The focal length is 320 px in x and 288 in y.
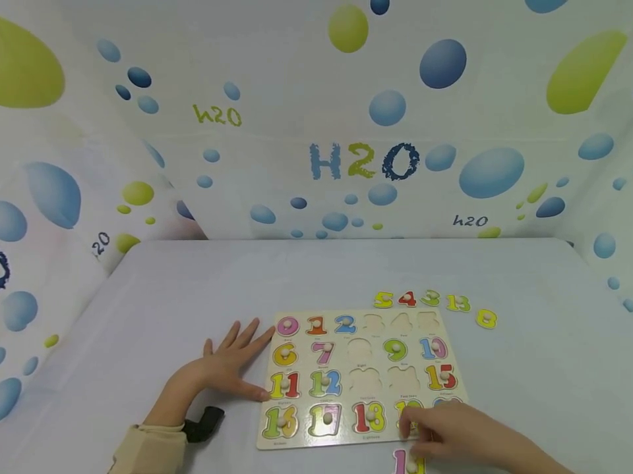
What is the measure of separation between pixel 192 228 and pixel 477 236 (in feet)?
2.22

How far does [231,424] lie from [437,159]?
56.5 centimetres

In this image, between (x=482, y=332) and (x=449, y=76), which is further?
(x=482, y=332)

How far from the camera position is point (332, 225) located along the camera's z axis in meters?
0.71

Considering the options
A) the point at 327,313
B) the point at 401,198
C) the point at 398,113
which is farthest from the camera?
the point at 401,198

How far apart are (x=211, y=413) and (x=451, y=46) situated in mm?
642

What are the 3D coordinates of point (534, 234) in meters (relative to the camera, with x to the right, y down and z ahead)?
(0.544, -0.008, 0.730)

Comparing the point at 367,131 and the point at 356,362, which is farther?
the point at 367,131

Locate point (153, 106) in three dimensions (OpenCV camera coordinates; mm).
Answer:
(-245, -220, 513)

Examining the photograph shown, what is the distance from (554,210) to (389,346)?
555 mm

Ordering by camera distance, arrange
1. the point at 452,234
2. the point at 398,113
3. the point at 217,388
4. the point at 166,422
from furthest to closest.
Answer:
1. the point at 452,234
2. the point at 398,113
3. the point at 217,388
4. the point at 166,422

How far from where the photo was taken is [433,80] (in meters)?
0.45

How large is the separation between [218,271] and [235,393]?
28.9 cm

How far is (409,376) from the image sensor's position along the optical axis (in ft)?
1.55

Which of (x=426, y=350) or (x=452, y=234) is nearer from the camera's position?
(x=426, y=350)

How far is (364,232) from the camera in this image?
72.0cm

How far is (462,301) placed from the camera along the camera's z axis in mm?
574

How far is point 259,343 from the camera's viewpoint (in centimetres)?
51.8

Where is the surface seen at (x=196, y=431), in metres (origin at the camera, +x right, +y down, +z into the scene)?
(-0.142, 0.260, 0.400)

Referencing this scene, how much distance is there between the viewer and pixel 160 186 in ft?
2.30

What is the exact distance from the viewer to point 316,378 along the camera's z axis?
0.48 metres

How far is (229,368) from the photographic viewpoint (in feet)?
1.48

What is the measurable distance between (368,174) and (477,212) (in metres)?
0.29
